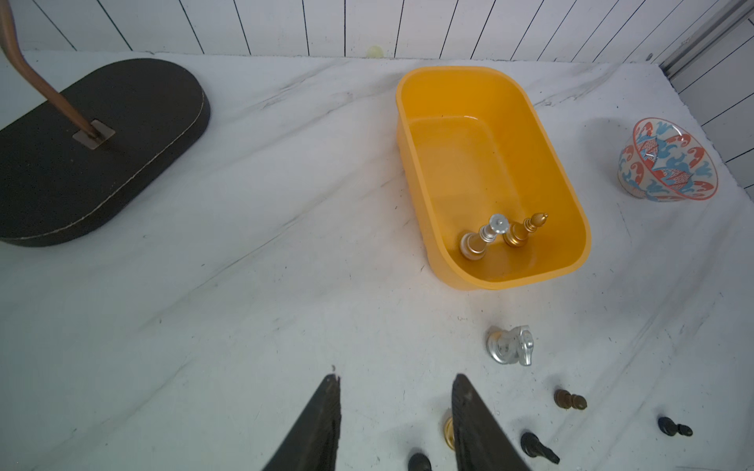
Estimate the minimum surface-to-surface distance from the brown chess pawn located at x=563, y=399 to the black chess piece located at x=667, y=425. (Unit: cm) ~11cm
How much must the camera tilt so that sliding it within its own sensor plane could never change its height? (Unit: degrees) ~23 deg
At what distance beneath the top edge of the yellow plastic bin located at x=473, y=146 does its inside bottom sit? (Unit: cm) ~6cm
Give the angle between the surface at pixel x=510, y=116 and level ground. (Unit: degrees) ~84 deg
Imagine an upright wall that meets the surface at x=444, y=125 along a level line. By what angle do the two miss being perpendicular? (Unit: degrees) ~3 deg
